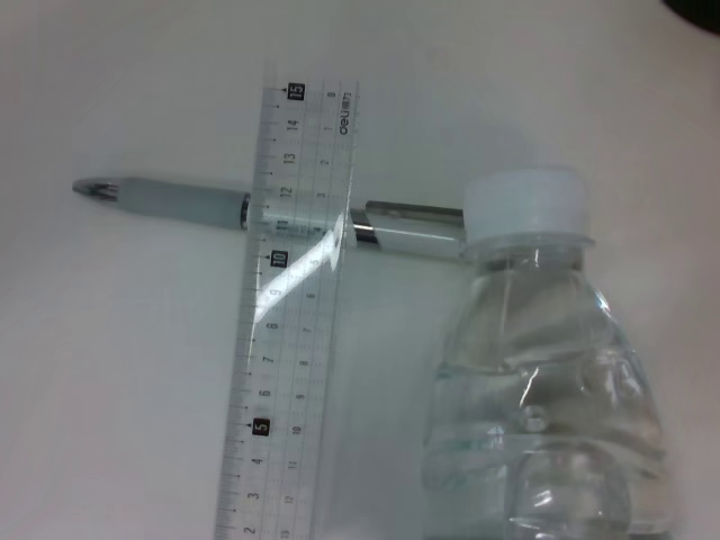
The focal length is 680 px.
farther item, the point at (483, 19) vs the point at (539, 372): The point at (483, 19)
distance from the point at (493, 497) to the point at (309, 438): 0.059 metres
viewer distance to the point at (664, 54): 0.211 metres
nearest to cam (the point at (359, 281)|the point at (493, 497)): The point at (493, 497)
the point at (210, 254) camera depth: 0.211 metres
